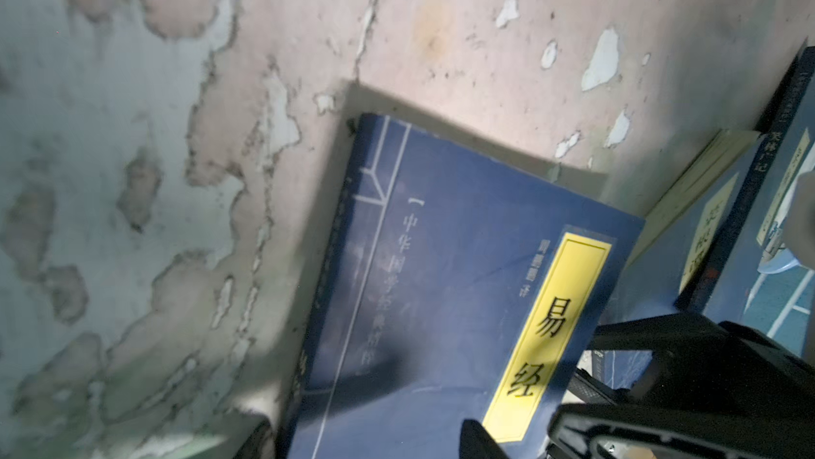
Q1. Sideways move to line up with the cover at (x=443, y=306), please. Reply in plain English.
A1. The left/right displacement of the cover at (x=443, y=306) relative to the tool tip is 2.2 centimetres right.

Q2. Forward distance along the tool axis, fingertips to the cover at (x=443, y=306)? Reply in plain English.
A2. The forward distance from the fingertips along the gripper's axis to the cover at (x=443, y=306) is 1.4 centimetres.

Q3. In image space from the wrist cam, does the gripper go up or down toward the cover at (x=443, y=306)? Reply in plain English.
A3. Aiming the end effector at the cover at (x=443, y=306) requires, in the camera image, a move up.

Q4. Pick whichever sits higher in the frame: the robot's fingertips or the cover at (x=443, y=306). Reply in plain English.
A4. The cover at (x=443, y=306) is higher in the frame.

